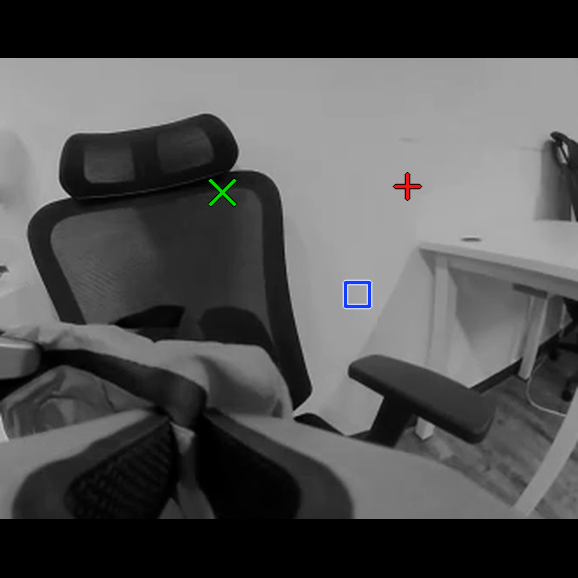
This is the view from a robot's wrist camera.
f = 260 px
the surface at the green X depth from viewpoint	21.5 inches
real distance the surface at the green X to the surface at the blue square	20.2 inches
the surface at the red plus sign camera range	32.8 inches
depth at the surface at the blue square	33.5 inches
